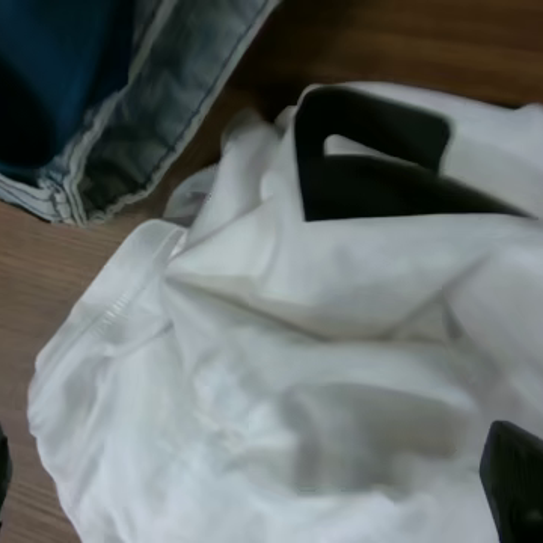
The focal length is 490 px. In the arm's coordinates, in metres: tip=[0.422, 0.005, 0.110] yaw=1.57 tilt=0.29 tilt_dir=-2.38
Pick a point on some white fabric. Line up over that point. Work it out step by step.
White fabric: pixel (328, 317)
Going straight down, the gripper lands at: (301, 291)
Gap right in the image ≈ 0.011 m
Gap up in the image ≈ -0.011 m
Image right, in the arm's axes = (cos(yaw), sin(yaw)) = (cos(1.57), sin(1.57)) = (0.001, 1.000)
Image up, in the arm's axes = (-sin(yaw), cos(yaw)) = (-1.000, 0.001)
Move = gap right × image right + gap up × image up = 0.011 × (0.001, 1.000) + (-0.011) × (-1.000, 0.001) = (0.011, 0.011) m
Goal = tip + move = (0.422, 0.005) + (0.011, 0.011) = (0.433, 0.016) m
Distance to move = √(0.011² + 0.011²) = 0.016 m
Already lined up (within 0.02 m)? 0.016 < 0.02, so yes
